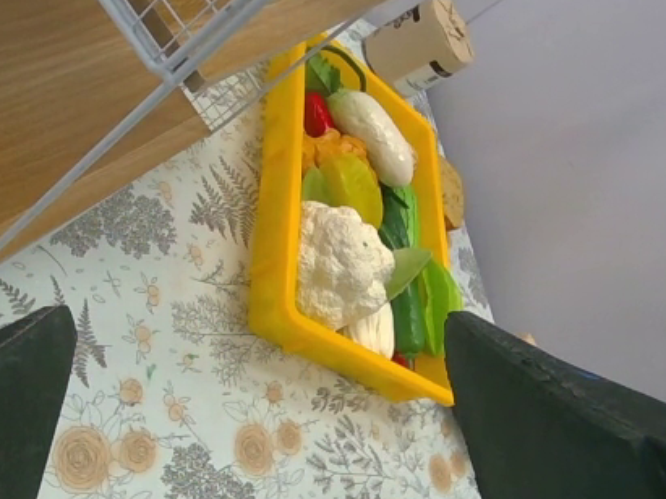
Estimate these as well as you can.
I need the actual distance from pixel <153, 187> to pixel <195, 435>, not the on-screen one. [inches] Digits only.
Answer: 7.8
Estimate how far from the lens pixel <414, 187> is. [inches] Digits only.
Answer: 30.8
Is it pixel <533, 435> or pixel <153, 187> that's farther from the camera?
Answer: pixel <153, 187>
Any idea how far pixel <563, 36> is from pixel <34, 110>? [inches] Digits only.
Answer: 30.9
